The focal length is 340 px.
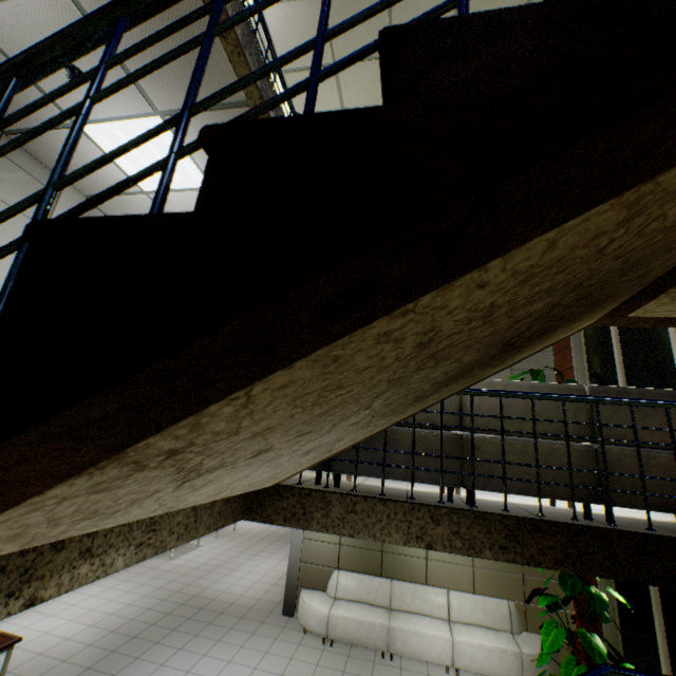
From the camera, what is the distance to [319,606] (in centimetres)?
711

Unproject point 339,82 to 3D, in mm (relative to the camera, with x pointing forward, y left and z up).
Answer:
(6328, -30, 4776)

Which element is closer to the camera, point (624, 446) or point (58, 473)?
point (58, 473)

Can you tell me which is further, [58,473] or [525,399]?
[525,399]

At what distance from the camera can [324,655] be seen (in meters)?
6.51

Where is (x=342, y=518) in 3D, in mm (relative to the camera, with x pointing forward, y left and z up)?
(2707, -38, -1442)

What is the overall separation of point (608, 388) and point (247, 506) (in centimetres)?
330

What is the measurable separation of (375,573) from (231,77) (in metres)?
9.23

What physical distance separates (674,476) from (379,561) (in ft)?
22.3

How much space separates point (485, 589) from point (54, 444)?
9.31 metres

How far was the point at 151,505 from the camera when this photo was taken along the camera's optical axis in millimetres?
1281

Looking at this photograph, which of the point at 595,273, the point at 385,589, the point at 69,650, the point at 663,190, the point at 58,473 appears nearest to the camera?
the point at 58,473

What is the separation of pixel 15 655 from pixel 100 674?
1.62 meters

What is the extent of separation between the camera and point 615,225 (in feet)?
2.57

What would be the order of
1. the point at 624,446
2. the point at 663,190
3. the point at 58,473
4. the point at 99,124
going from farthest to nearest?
1. the point at 99,124
2. the point at 624,446
3. the point at 663,190
4. the point at 58,473

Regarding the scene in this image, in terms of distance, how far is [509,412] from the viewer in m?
3.05

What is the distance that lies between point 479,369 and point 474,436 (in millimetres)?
1238

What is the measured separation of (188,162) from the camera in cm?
388

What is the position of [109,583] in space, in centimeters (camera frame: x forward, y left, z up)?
(850, 575, -618)

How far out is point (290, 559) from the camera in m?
8.16

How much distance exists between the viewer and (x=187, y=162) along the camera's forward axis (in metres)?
3.88

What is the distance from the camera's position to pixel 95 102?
827mm

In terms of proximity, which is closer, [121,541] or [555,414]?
[121,541]
